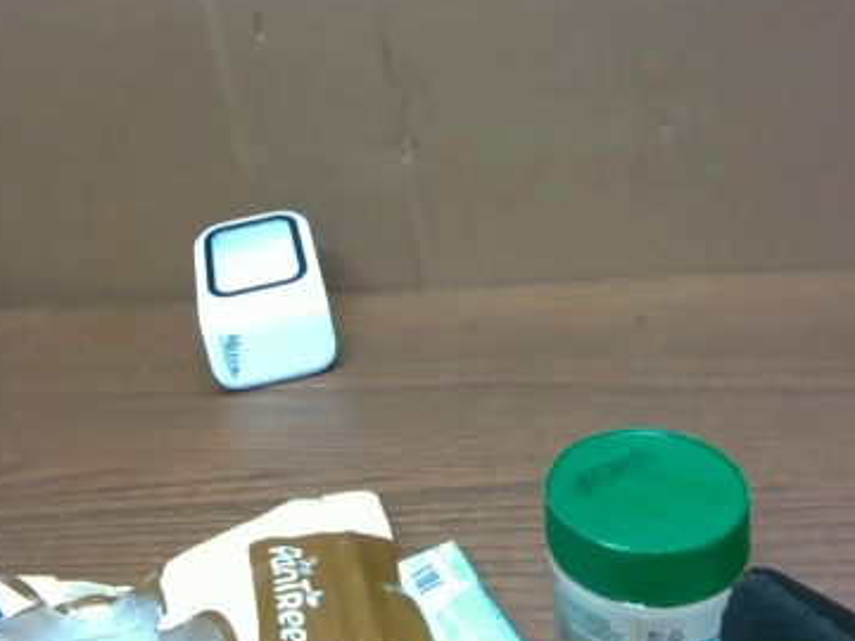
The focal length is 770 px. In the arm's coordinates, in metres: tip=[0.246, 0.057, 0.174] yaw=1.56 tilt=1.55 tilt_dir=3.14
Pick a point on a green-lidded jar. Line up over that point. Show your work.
Green-lidded jar: pixel (647, 575)
Spot straight below the gripper: below the picture
Offset right in the picture ≈ 0.070 m
Offset up in the picture ≈ 0.108 m
Picture right, in the arm's axes = (cos(yaw), sin(yaw)) = (cos(1.56), sin(1.56)) = (0.011, 1.000)
Picture up, in the arm's axes = (-sin(yaw), cos(yaw)) = (-1.000, 0.011)
Move = offset right × picture right + offset up × picture up = 0.070 × (0.011, 1.000) + 0.108 × (-1.000, 0.011) = (-0.107, 0.071) m
New position = tip + move = (0.246, 0.057) + (-0.107, 0.071) = (0.139, 0.128) m
Distance to move = √((-0.107)² + 0.071²) = 0.128 m
Lined up before the move (within 0.02 m)? 0.128 ≥ 0.02, so no
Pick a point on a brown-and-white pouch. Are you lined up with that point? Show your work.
Brown-and-white pouch: pixel (314, 587)
Spot straight below the gripper: below the picture
Offset right in the picture ≈ -0.044 m
Offset up in the picture ≈ 0.157 m
Picture right, in the arm's axes = (cos(yaw), sin(yaw)) = (cos(1.56), sin(1.56)) = (0.011, 1.000)
Picture up, in the arm's axes = (-sin(yaw), cos(yaw)) = (-1.000, 0.011)
Move = offset right × picture right + offset up × picture up = -0.044 × (0.011, 1.000) + 0.157 × (-1.000, 0.011) = (-0.157, -0.042) m
New position = tip + move = (0.246, 0.057) + (-0.157, -0.042) = (0.089, 0.015) m
Distance to move = √((-0.157)² + (-0.042)²) = 0.163 m
Lined up (within 0.02 m)? 0.163 ≥ 0.02, so no
